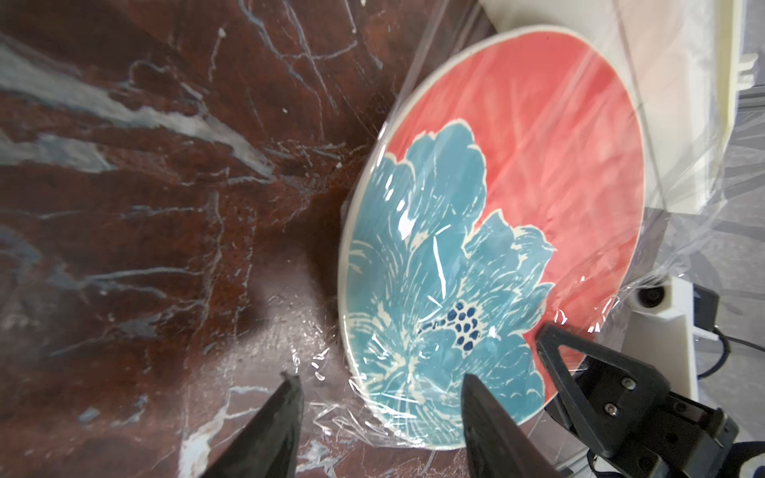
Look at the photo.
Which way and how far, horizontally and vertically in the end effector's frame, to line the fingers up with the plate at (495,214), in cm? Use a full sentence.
The sideways and vertical offset from the gripper's axis to the plate at (495,214) is 6.6 cm to the right and 2.9 cm up.
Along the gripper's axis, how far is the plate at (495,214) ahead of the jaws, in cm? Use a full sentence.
Ignoring sideways offset, the plate at (495,214) is ahead of the fingertips along the approach axis by 8.1 cm.
